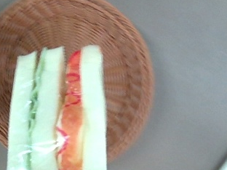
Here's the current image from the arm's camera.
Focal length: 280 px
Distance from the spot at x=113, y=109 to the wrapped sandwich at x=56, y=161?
38.1 centimeters
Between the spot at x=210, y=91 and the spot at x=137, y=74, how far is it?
13.5 centimeters
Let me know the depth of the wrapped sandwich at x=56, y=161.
11.2 centimeters
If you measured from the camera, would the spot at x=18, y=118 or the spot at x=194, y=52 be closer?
The spot at x=18, y=118
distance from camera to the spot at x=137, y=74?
45.2 centimeters
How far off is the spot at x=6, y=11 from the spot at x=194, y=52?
31.0 centimeters
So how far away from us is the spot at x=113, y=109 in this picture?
49.2 centimeters
